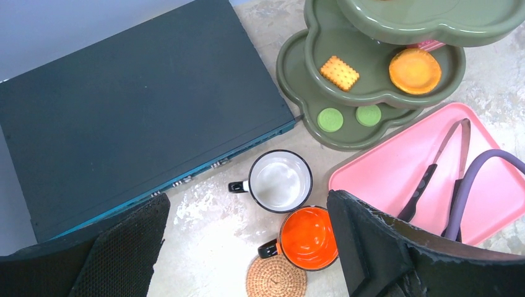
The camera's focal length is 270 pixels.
Where along the depth axis is the square biscuit at (338, 72), counting from the camera?
Options: 35.0 cm | 168.9 cm | 76.9 cm
-> 35.0 cm
what length is the square biscuit at (338, 72)
Options: 20.7 cm | 9.9 cm | 4.7 cm
-> 4.7 cm
